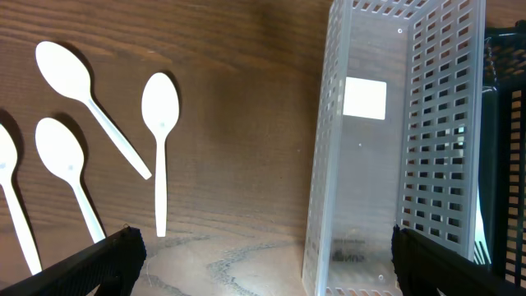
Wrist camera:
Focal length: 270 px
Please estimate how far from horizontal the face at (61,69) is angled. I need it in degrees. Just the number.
5

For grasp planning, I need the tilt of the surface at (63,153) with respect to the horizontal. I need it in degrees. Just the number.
3

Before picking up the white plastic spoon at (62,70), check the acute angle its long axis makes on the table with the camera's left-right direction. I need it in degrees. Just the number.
46

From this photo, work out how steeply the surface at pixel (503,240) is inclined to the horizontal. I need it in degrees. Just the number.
44

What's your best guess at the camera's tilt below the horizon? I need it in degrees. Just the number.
83

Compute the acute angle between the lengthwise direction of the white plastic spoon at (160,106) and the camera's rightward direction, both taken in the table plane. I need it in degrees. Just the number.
89

